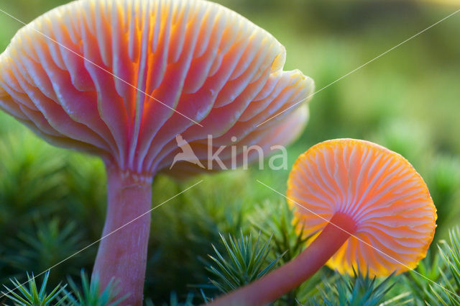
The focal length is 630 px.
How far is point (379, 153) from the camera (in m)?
0.090
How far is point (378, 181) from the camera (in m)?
0.093
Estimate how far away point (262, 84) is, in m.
0.092
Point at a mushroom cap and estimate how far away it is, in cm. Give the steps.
Location: (366, 202)
Edge pixels: (301, 155), (426, 251)
Apparent size = sqrt((426 - 301)^2 + (251 - 155)^2) = 158 px
Actual size ≈ 2.4 cm
Distance from the camera = focal length * actual size / apparent size = 630 * 2.4 / 158 = 9.6 cm
